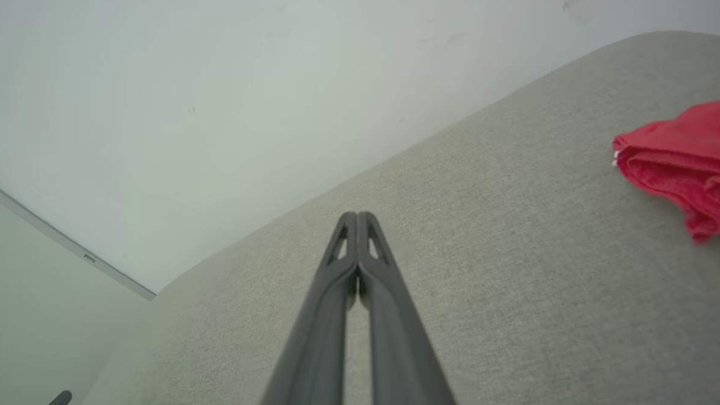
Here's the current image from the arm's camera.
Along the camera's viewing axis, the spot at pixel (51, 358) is 108.9 cm out.
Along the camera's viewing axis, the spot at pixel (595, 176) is 24.0 cm out.
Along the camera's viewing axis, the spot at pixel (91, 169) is 79.9 cm out.
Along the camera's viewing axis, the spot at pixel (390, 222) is 34.3 cm out.
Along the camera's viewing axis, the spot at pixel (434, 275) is 25.5 cm out.
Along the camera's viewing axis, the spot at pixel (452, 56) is 58.0 cm out.
